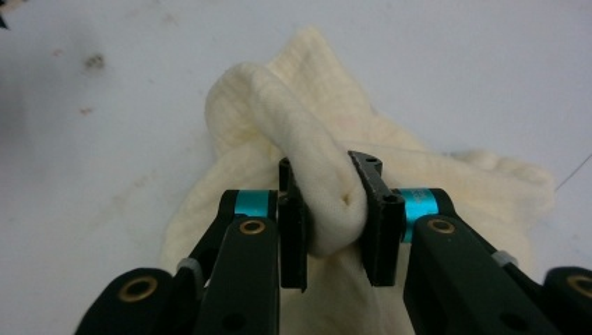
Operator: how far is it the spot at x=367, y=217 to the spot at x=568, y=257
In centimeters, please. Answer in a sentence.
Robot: It's about 10.6 cm.
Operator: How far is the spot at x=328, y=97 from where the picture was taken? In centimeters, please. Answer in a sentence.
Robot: It's roughly 18.0 cm from the lens.
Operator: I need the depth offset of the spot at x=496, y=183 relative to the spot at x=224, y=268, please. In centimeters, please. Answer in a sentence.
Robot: The gap is 7.0 cm.
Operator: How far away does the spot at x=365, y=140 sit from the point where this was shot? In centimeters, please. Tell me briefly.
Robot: Estimated at 16.6 cm.
